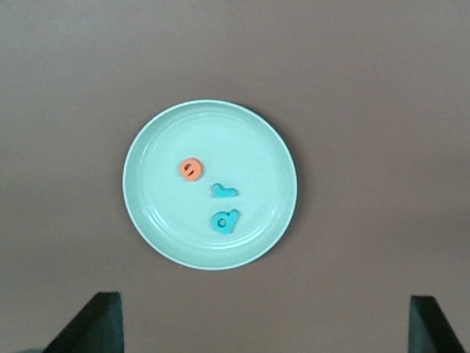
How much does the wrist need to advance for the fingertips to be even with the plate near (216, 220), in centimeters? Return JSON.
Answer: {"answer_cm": 40.5}
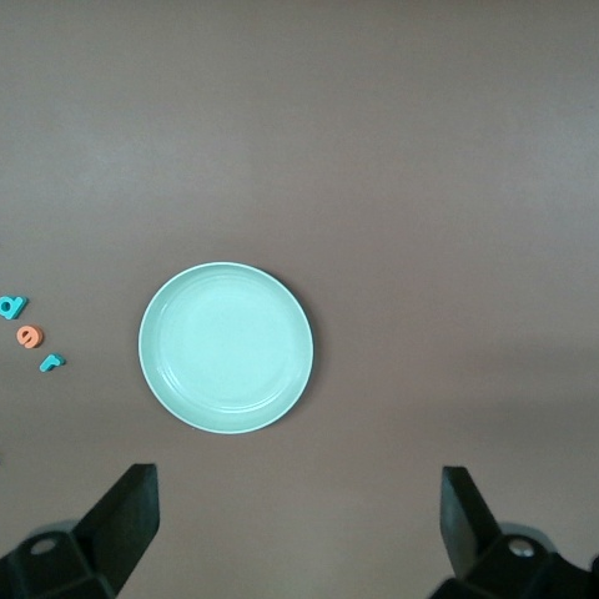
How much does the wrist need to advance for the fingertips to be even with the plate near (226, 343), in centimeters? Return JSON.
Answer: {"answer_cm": 40.0}
